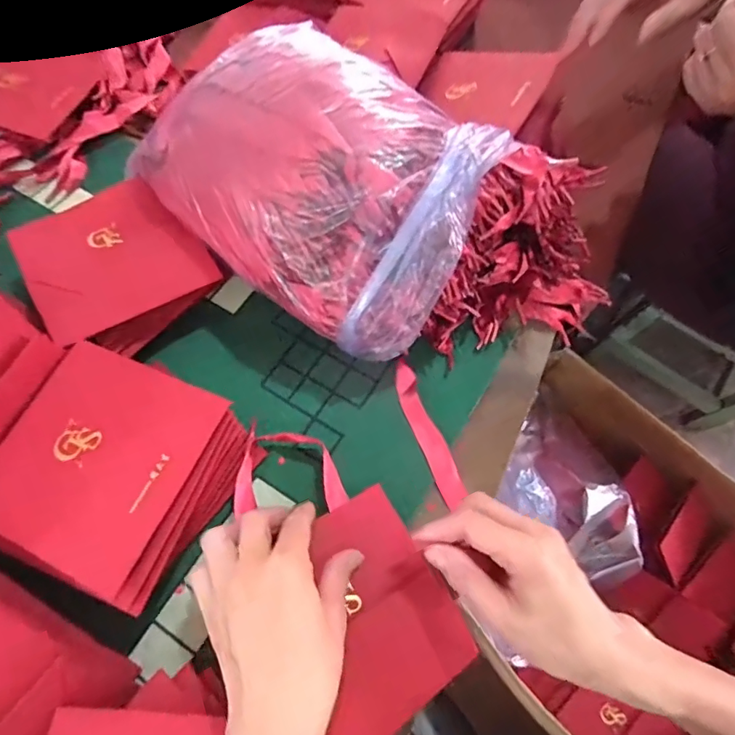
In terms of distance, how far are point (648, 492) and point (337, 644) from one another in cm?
67.0

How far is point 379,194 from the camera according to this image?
1.135 feet

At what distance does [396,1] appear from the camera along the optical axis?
58.7 cm

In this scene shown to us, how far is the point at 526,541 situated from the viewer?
28.8 cm

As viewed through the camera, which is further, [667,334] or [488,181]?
[667,334]

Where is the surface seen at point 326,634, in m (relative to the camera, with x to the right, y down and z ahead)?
(-0.023, 0.148, 0.266)

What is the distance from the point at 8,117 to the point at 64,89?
7.6 centimetres

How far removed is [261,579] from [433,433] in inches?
7.36

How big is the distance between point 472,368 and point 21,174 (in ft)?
1.71

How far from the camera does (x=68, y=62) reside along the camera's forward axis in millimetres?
580

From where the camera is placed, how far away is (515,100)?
48.7cm

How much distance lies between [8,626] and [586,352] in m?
1.03

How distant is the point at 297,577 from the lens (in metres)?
0.27

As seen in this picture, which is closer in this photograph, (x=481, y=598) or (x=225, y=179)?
(x=481, y=598)

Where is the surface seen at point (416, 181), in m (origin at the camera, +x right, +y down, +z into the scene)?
(0.035, -0.134, 0.346)

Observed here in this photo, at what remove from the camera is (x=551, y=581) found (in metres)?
0.28

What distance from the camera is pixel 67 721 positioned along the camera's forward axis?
0.934ft

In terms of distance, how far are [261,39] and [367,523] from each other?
0.42 meters

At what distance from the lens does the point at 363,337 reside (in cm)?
37.5

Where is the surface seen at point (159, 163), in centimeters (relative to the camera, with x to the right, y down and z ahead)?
(-17.2, -16.9, 39.7)

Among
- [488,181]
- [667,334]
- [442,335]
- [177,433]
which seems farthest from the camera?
[667,334]

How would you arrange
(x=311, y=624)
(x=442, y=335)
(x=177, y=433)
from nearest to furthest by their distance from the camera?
1. (x=311, y=624)
2. (x=177, y=433)
3. (x=442, y=335)

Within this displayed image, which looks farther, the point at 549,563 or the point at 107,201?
the point at 107,201
